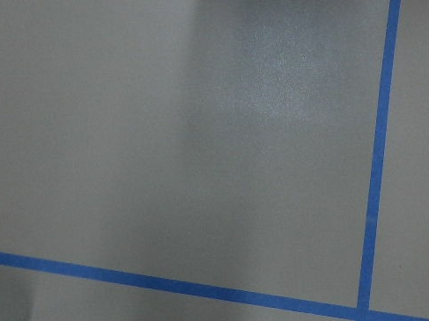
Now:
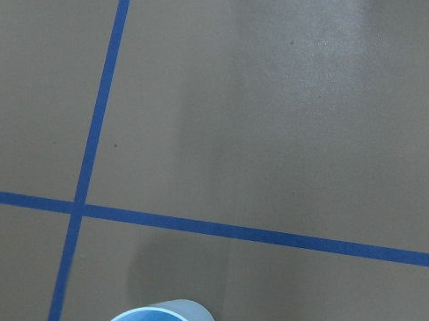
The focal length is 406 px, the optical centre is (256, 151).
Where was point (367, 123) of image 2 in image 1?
[178, 164]
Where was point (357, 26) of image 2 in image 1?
[177, 72]
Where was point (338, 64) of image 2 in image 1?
[156, 107]
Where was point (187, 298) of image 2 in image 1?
out of view
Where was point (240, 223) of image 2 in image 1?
[50, 257]
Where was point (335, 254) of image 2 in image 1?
[136, 287]
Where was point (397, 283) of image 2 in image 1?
[192, 315]
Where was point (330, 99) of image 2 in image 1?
[146, 140]
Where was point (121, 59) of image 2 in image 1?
out of view
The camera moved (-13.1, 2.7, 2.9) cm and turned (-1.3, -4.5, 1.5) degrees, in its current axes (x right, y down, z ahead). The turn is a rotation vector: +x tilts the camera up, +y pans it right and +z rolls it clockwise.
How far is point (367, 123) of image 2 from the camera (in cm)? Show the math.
In image 1: (178, 164)
Lens distortion: small
Corrected for the turn = (178, 164) rotated by (1.3, 4.5, -1.5) degrees = (211, 156)
Shift in x = 211 − 367 = -156 px
Pixels from centre = 211 − 256 = -45 px
Depth = (focal length × move right − pixels from centre × move ahead) ÷ shift = (406 × (-13.1) − (-45) × 2.9) ÷ (-156) = (-5318.6 − (-130.5)) ÷ (-156) = -5188.1 ÷ (-156) = 33.3 cm
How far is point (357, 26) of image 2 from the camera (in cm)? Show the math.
In image 1: (177, 72)
Lens distortion: small
Corrected for the turn = (177, 72) rotated by (1.3, 4.5, -1.5) degrees = (207, 65)
Shift in x = 207 − 357 = -150 px
Pixels from centre = 207 − 256 = -49 px
Depth = (focal length × move right − pixels from centre × move ahead) ÷ shift = (406 × (-13.1) − (-49) × 2.9) ÷ (-150) = (-5318.6 − (-142.1)) ÷ (-150) = -5176.5 ÷ (-150) = 34.5 cm
